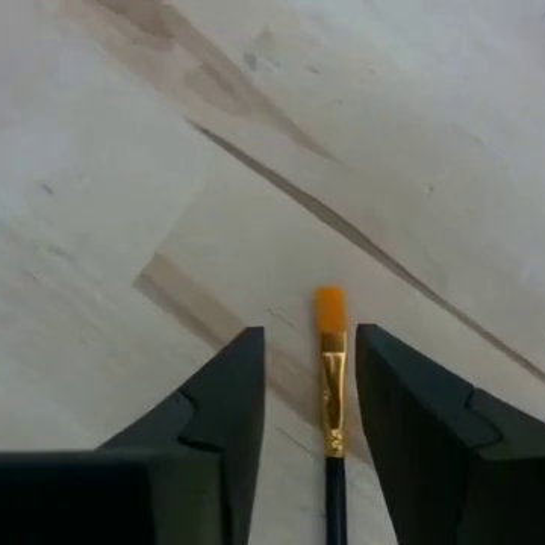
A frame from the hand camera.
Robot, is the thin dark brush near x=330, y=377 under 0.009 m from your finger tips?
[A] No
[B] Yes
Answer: [A] No
